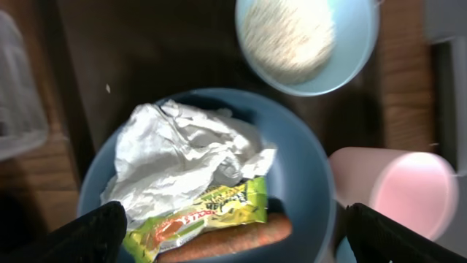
1. Shift needed to aim at the light blue bowl at 355,13, excluding any forward motion?
10 centimeters right and 7 centimeters up should do it.
